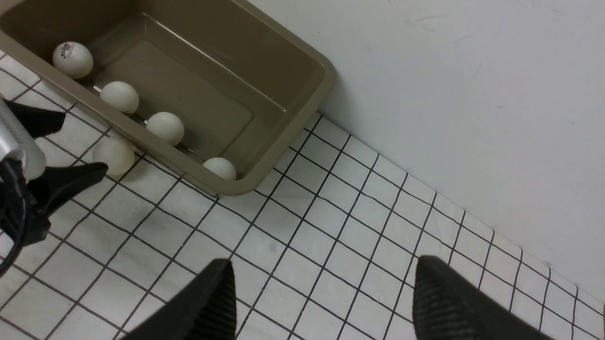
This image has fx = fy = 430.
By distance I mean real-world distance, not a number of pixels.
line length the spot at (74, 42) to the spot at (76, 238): 221 mm
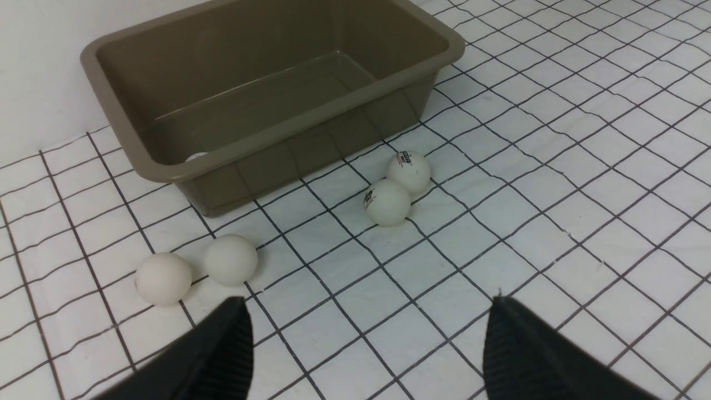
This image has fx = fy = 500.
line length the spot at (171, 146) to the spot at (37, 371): 227 mm
